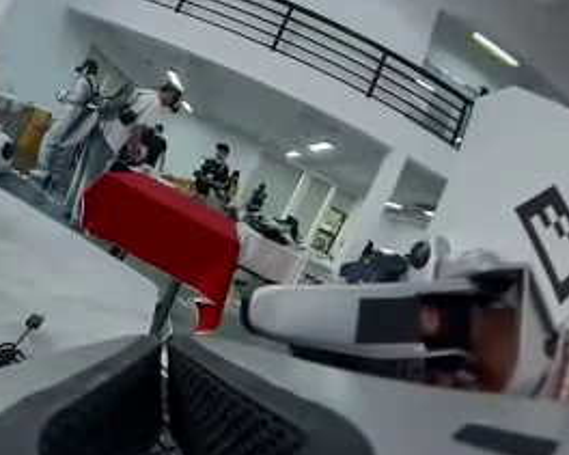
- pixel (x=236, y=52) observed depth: 388.2 cm
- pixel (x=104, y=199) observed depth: 127.9 cm
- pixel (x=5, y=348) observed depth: 22.3 cm
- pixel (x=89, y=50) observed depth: 411.2 cm
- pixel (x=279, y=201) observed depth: 643.7 cm
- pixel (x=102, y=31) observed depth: 376.3 cm
